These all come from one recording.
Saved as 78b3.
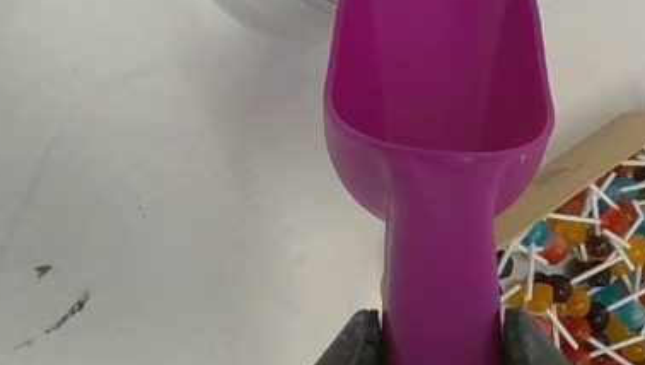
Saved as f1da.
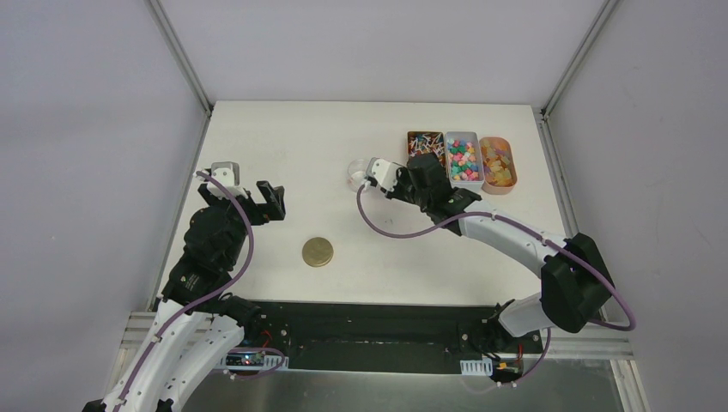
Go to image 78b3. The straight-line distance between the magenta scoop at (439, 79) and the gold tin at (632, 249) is 7.4 inches.
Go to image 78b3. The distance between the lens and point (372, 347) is 4.7 inches.
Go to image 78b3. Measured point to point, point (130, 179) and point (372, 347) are 6.6 inches apart.
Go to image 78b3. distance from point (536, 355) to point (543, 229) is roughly 9.2 inches
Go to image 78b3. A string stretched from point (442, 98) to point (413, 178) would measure 2.7 inches.
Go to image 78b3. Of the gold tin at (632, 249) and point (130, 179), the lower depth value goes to point (130, 179).
